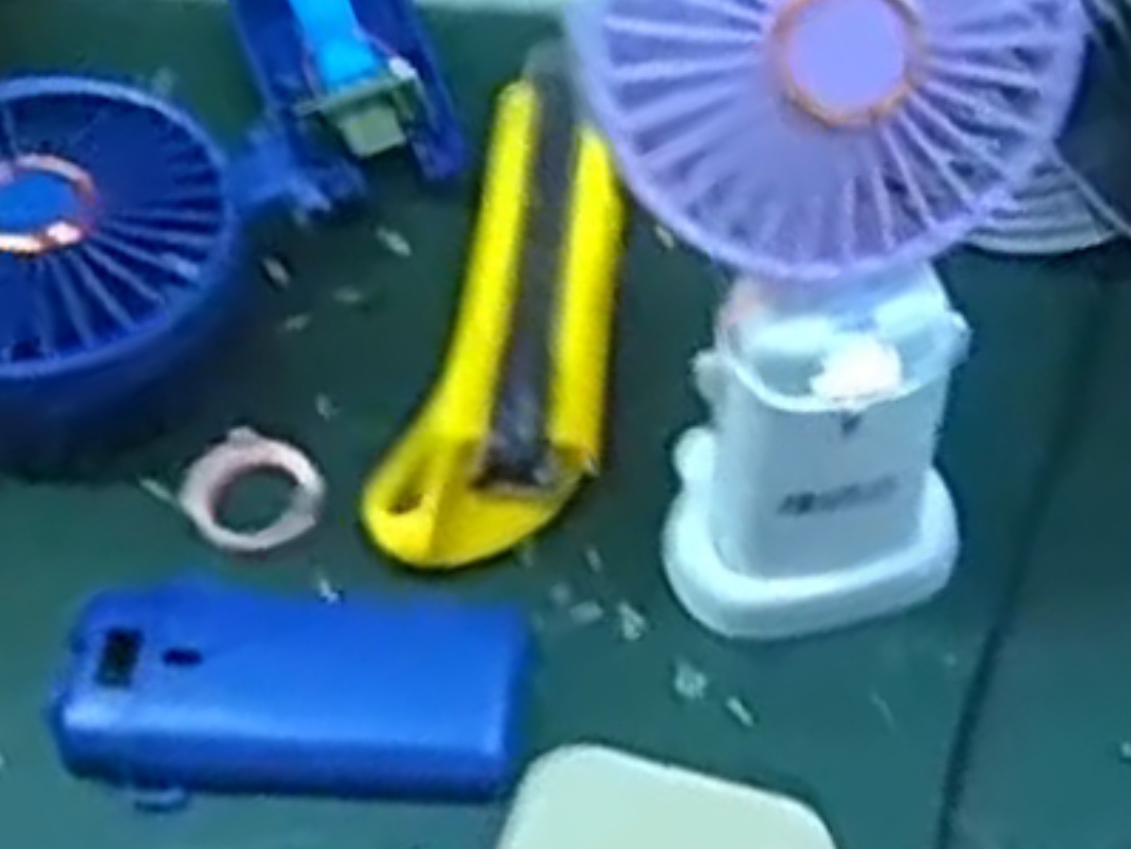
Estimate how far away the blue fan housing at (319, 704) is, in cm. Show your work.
Endpoints: (57, 680), (524, 711)
Physical span: about 9.8 cm
Span in pixels = sqrt((524 - 57)^2 + (711 - 680)^2) = 468 px
Focal length: about 2110 px
Depth = focal length * physical span / span in pixels = 2110 * 9.8 / 468 = 44.2 cm
